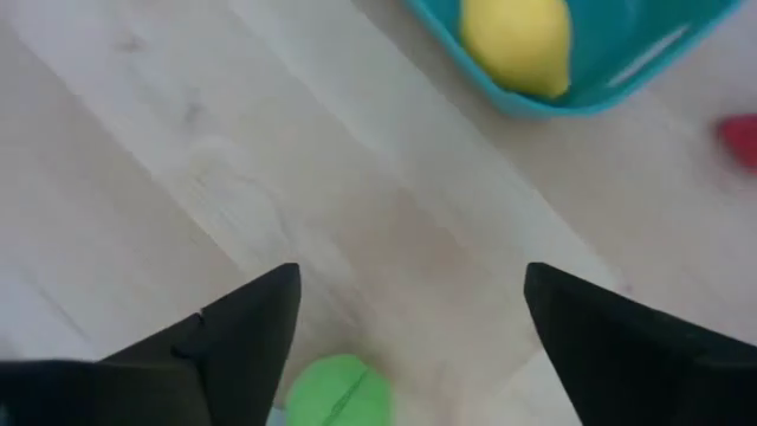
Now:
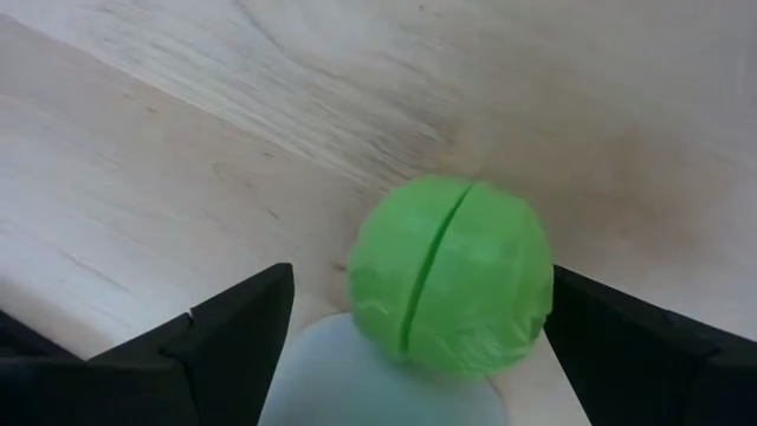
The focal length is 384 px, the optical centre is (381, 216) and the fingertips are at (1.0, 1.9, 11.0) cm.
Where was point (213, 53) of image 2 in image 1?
[255, 235]
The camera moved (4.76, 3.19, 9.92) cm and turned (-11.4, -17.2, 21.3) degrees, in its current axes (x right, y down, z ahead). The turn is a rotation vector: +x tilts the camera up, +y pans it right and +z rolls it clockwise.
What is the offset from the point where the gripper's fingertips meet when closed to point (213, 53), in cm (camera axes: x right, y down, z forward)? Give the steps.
Same point in image 1: (255, 235)
Lens distortion: small
Corrected for the turn = (255, 235) rotated by (11.4, 17.2, -21.3) degrees = (373, 182)
Disparity in x = 373 - 213 = 160 px
Pixels from centre = 373 - 381 = -8 px
Depth = (focal length × move right - pixels from centre × move ahead) / disparity = (384 × 4.76 - (-8) × 9.92) / 160 = (1827.84 - (-79.36)) / 160 = 1907.2 / 160 = 11.9 cm
Right of the camera = (x - centre x) × depth / focal length = (213 - 381) × 11.9 / 384 = -5.2 cm
Down from the camera = (y - centre y) × depth / focal length = (53 - 216) × 11.9 / 384 = -5.1 cm
From the fingertips = (right, down, depth) - fingertips = (-5.2, -5.1, 11.9) - (1.0, 1.9, 11.0) = (-6.2, -7.0, 0.9) cm
Is that point where the fingertips would close? no
